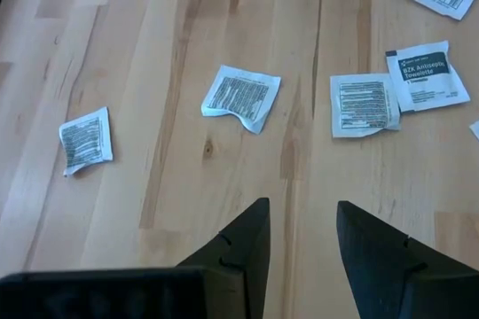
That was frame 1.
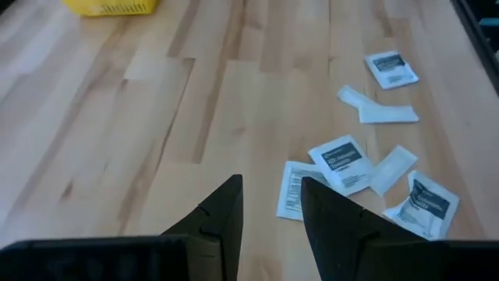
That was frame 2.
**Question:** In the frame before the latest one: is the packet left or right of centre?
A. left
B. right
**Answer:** B

